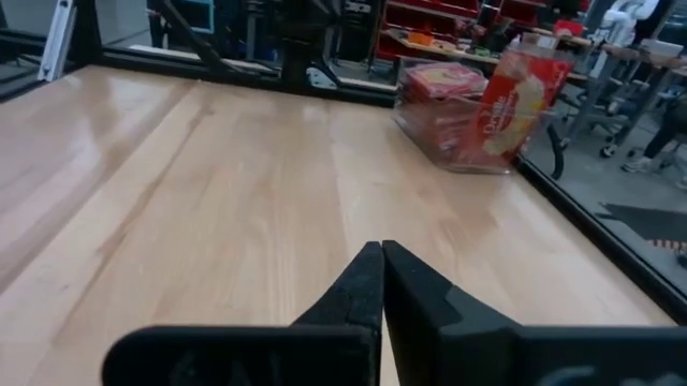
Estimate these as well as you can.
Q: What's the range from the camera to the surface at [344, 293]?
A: about 0.071 m
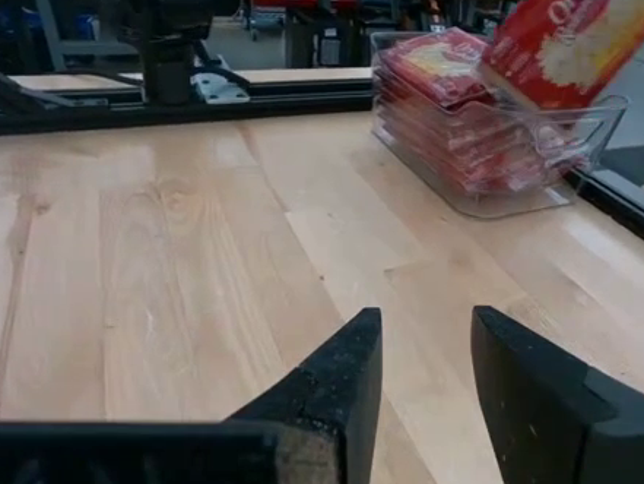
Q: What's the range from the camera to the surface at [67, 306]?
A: about 0.315 m
